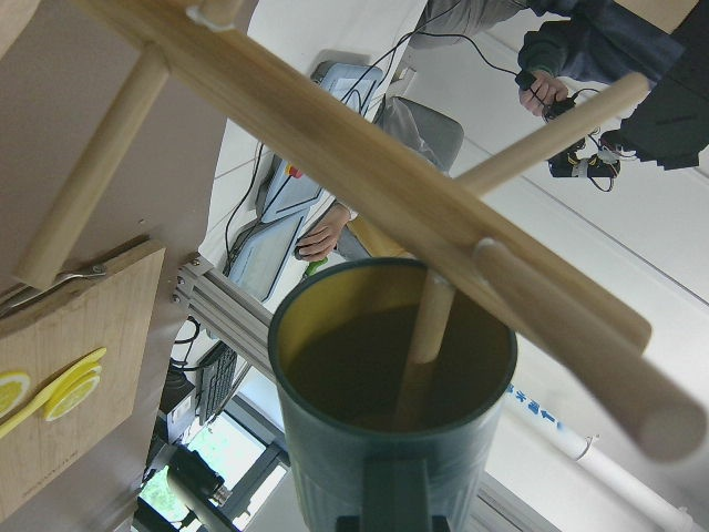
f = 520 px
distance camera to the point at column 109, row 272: 43.4 cm
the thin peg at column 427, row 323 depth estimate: 16.2 cm
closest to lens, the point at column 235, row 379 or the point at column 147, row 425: The point at column 147, row 425
